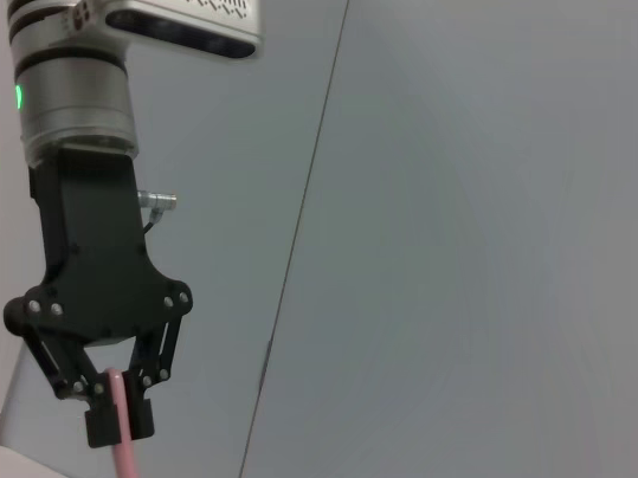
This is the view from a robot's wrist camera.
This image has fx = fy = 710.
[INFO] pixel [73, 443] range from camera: 31.8 inches
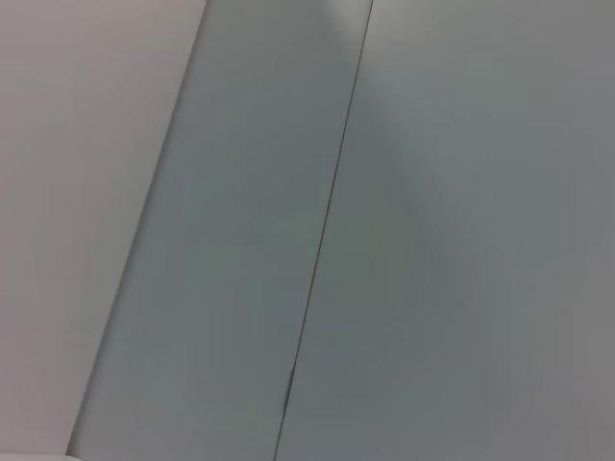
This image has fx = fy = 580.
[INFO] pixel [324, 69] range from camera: 33.2 inches
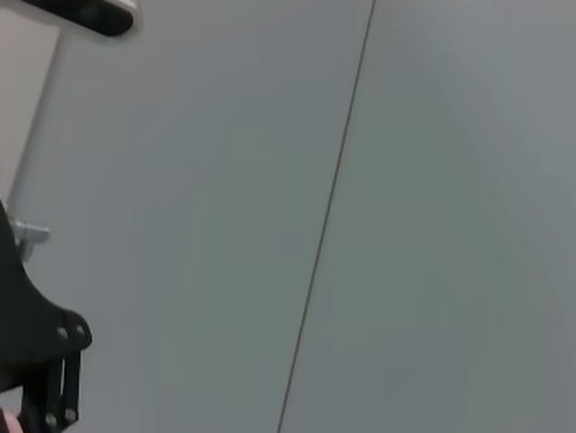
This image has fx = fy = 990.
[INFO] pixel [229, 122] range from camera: 33.0 inches
